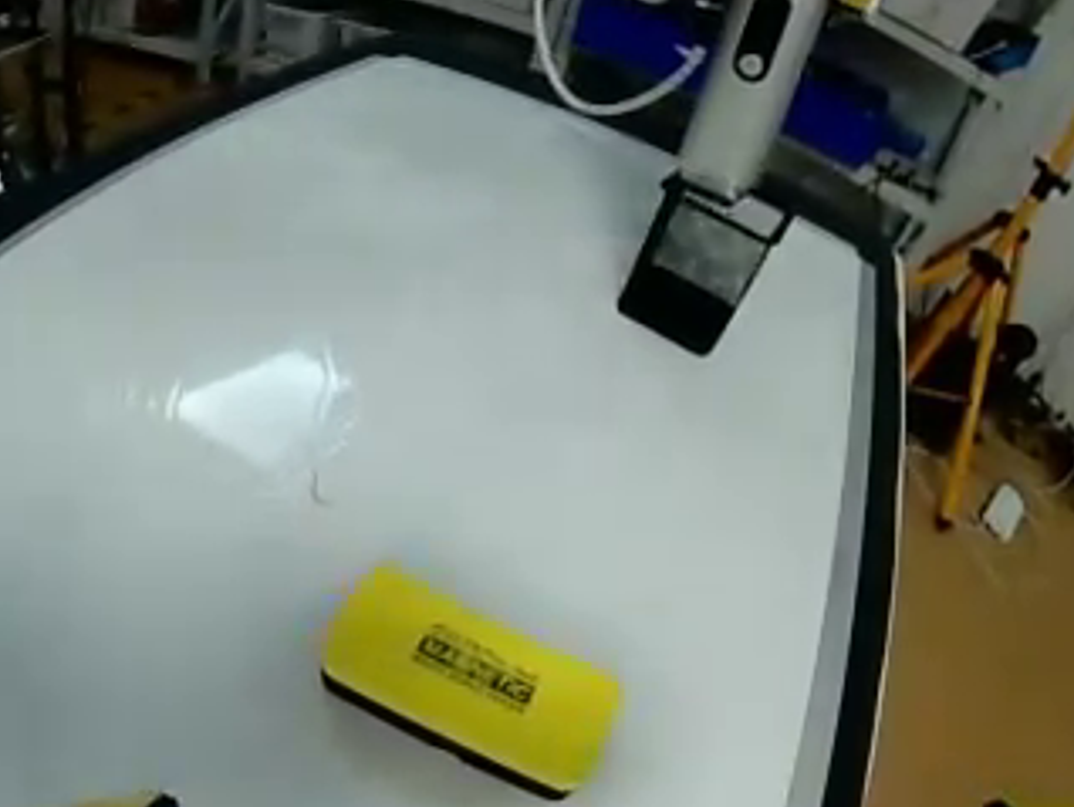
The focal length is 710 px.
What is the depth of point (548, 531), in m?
0.34
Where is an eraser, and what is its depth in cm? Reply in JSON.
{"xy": [467, 677], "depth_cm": 25.3}
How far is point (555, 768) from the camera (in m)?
0.24
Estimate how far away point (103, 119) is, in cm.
183.2
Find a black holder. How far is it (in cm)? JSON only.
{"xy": [700, 261], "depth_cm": 43.0}
